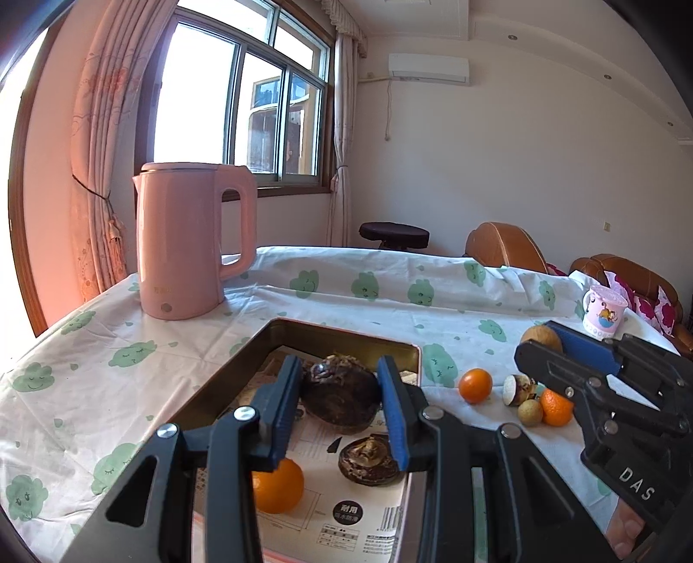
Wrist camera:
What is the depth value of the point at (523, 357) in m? 0.11 metres.
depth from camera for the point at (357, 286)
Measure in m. 0.43 metres.
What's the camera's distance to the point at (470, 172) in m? 2.06 metres.
